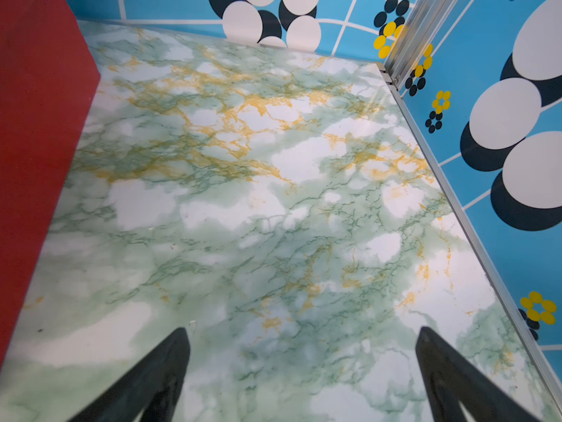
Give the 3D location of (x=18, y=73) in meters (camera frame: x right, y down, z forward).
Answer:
(-0.143, -0.070, 0.138)

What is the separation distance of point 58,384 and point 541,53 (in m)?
0.48

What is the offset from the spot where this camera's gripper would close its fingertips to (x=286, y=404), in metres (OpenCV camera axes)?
(-0.003, 0.063, 0.054)

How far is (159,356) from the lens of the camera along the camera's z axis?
93 millimetres

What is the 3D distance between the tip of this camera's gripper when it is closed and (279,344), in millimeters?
77

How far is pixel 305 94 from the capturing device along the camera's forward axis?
11.58 inches

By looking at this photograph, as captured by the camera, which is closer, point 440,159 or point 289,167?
point 289,167

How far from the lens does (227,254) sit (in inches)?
7.23

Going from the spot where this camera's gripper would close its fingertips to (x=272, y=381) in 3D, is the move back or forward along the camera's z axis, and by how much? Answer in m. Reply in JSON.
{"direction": "forward", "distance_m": 0.057}

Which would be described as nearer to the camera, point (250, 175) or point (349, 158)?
point (250, 175)

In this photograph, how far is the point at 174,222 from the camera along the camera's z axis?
7.34 inches

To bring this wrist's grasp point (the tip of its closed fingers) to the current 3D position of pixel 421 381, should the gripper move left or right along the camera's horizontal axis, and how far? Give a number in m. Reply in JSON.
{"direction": "right", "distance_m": 0.097}

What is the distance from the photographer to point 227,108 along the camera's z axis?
25.4cm

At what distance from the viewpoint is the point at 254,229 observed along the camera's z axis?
0.20 metres

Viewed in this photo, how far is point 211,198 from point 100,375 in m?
0.12

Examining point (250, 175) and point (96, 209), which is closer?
point (96, 209)

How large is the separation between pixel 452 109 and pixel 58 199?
0.46 metres

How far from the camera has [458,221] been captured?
9.91 inches

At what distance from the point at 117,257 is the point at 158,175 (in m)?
0.07

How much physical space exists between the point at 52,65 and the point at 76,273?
0.13 m

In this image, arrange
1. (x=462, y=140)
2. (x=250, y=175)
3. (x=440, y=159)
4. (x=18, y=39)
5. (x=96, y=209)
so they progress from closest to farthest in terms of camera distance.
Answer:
(x=18, y=39) → (x=96, y=209) → (x=250, y=175) → (x=462, y=140) → (x=440, y=159)

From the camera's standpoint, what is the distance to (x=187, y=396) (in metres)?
0.14

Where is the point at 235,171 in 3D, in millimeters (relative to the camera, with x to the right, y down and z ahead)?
(-41, -34, 219)

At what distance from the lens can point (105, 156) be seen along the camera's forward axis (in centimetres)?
19.9

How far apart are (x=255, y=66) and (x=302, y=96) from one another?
0.07 meters

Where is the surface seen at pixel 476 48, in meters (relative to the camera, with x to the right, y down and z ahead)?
(0.263, -0.205, 0.296)

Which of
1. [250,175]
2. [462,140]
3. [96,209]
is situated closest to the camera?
[96,209]
